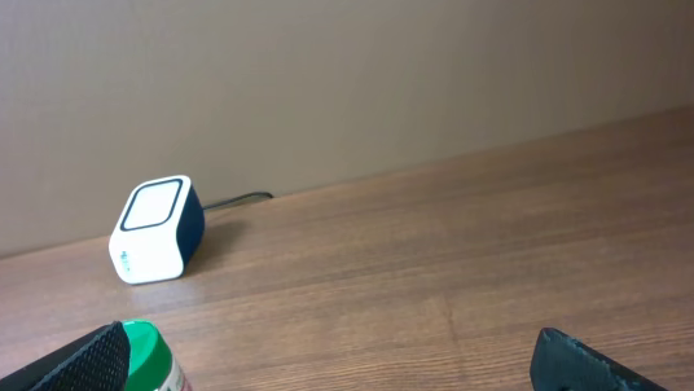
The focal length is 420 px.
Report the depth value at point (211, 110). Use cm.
About 59 cm from the camera.
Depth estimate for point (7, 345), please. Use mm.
Its depth is about 453 mm.
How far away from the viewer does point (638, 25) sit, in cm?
The camera is 57 cm from point (638, 25).
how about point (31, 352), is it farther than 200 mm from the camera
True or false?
True
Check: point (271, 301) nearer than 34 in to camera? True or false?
True
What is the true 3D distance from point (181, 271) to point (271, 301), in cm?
Straight line: 14 cm.
